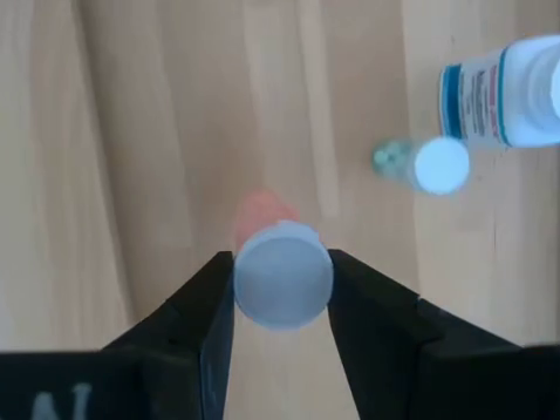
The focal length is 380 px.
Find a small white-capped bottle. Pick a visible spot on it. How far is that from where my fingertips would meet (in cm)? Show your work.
Where the fingertips would meet: pixel (280, 271), depth: about 10.9 cm
Small white-capped bottle: pixel (528, 96), depth: about 16.2 cm
Forward = object depth - fingertip depth = 16.2 - 10.9 = 5.3 cm
Right of the fingertips: about 11.2 cm
Down from the fingertips: about -6.5 cm
Straight-line distance = sqrt(forward^2 + right^2 + down^2) = sqrt(5.3^2 + 11.2^2 + (-6.5)^2) = 14.0 cm
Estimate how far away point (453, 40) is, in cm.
22.6
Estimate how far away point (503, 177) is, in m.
0.241
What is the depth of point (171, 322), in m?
0.066
